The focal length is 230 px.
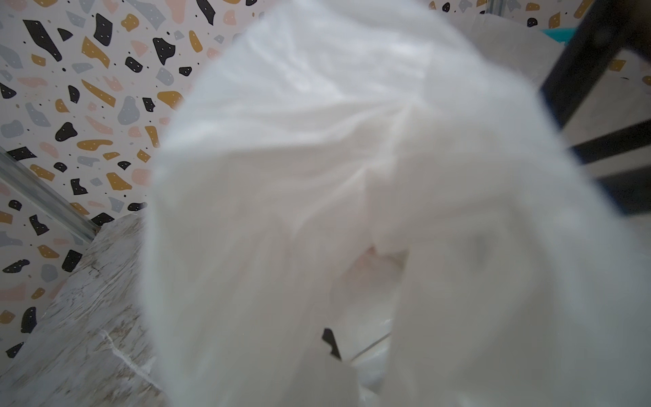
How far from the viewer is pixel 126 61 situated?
0.462m

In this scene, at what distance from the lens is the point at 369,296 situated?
26.5 centimetres

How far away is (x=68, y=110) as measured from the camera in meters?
0.476

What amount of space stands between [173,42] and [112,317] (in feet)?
1.630

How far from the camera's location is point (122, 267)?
1.453ft

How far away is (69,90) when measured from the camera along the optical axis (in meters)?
0.460

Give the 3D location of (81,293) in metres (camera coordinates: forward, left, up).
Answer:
(0.424, 0.450, -0.139)

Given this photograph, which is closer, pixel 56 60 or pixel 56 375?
pixel 56 375

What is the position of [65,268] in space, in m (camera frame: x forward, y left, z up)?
(0.533, 0.603, -0.121)

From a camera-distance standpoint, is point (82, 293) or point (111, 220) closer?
point (82, 293)

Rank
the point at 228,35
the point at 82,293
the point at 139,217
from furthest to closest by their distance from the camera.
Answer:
the point at 139,217
the point at 228,35
the point at 82,293

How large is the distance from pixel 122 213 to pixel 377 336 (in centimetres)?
72.8

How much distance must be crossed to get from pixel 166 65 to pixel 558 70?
63.6 cm

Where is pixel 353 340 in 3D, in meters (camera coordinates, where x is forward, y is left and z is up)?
(0.239, -0.034, -0.125)

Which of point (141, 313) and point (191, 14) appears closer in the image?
point (141, 313)

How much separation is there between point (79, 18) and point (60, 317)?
0.500 meters

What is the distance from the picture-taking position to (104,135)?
51.9cm

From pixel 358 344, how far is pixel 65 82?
0.697 metres

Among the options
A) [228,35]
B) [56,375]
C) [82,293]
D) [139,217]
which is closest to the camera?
[56,375]

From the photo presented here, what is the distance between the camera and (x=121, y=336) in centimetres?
32.8

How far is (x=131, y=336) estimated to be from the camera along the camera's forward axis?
323mm

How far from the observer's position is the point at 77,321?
37.5cm

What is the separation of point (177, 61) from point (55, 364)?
1.770 ft
